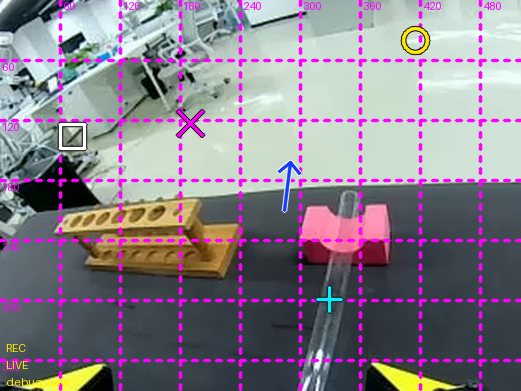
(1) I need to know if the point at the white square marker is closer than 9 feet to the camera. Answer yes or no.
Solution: No.
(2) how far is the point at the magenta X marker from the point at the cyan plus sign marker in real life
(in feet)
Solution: Approximately 9.2 feet.
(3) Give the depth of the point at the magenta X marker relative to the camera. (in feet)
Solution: Approximately 9.6 feet.
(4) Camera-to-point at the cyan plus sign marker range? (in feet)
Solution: Approximately 1.0 feet.
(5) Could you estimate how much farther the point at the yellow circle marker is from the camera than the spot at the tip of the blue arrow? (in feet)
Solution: Approximately 2.8 feet.
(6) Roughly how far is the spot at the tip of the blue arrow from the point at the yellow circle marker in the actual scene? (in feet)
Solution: Approximately 6.5 feet.
